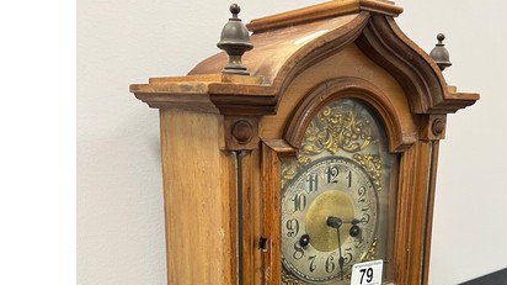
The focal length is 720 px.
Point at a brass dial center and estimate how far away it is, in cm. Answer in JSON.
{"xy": [320, 220], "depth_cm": 67.6}
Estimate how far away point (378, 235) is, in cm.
72.7
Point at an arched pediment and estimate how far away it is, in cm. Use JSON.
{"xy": [326, 40], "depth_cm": 59.1}
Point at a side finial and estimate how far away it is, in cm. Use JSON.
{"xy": [235, 42], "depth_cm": 56.6}
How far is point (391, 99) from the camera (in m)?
0.687
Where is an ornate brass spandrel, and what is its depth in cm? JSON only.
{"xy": [337, 130], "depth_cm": 66.1}
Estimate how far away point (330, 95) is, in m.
0.632
